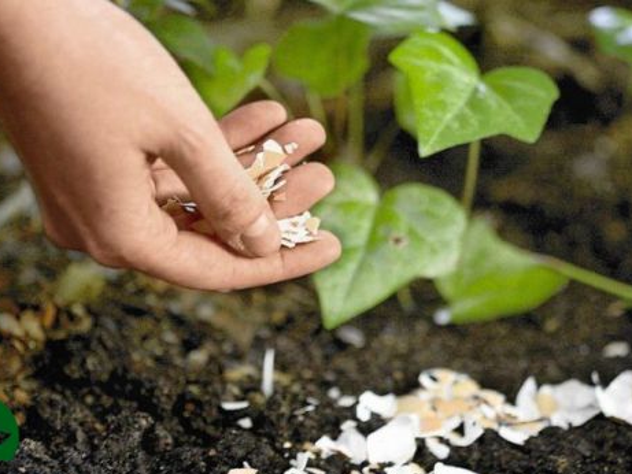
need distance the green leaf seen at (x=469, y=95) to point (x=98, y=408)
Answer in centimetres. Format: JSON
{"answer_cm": 21.7}
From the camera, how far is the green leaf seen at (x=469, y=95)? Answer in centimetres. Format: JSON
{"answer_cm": 68.4}
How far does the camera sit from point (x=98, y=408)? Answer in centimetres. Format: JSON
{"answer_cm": 67.7}
